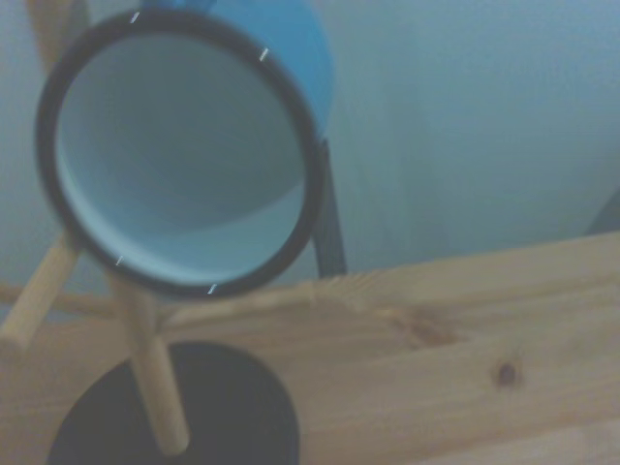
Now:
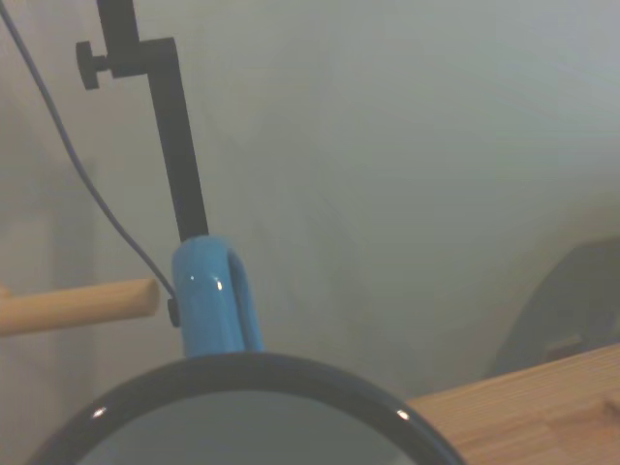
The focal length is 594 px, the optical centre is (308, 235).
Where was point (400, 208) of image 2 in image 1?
[487, 89]
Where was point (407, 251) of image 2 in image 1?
[489, 137]
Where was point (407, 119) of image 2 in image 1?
out of view
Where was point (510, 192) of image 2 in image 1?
[603, 80]
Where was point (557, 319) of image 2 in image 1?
out of view
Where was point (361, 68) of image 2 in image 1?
out of view
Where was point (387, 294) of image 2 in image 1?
[463, 182]
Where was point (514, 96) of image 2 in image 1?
out of view
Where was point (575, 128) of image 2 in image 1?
out of view
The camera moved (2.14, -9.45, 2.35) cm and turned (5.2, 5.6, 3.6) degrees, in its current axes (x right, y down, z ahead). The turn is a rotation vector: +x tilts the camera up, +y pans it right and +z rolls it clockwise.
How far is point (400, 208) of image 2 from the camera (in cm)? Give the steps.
Same point in image 1: (487, 89)
Lens distortion: small
Corrected for the turn = (487, 89) rotated by (-5.2, -5.6, -3.6) degrees = (415, 139)
Parallax in y = 139 - 208 = -69 px
Pixels from centre = 139 - 235 = -96 px
Depth = (focal length × move down - pixels from centre × move ahead) / parallax = (594 × (-9.45) - (-96) × 2.35) / (-69) = (-5613.3 - (-225.6)) / (-69) = -5387.7 / (-69) = 78.1 cm
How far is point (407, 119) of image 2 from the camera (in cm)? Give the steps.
Same point in image 1: out of view, so can't triangulate
Depth ≈ 72.5 cm
